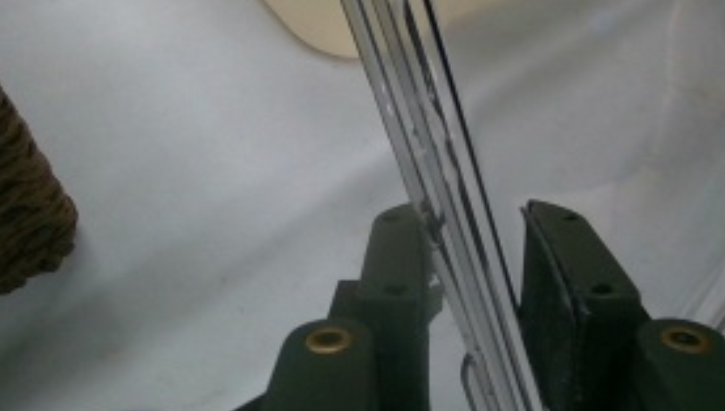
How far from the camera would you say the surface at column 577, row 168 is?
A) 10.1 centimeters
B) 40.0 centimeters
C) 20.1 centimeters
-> C) 20.1 centimeters
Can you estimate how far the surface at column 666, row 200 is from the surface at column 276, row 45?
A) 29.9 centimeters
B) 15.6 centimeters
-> B) 15.6 centimeters
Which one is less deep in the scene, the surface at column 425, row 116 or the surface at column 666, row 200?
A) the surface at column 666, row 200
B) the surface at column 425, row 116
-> B) the surface at column 425, row 116
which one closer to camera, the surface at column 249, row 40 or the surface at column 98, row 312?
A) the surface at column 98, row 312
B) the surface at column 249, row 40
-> A) the surface at column 98, row 312
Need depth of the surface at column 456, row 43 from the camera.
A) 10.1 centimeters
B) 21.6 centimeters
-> B) 21.6 centimeters
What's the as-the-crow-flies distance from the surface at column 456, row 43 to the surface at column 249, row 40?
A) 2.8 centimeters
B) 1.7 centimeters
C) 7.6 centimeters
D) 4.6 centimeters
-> C) 7.6 centimeters
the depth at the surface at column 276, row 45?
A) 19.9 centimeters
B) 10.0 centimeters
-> A) 19.9 centimeters
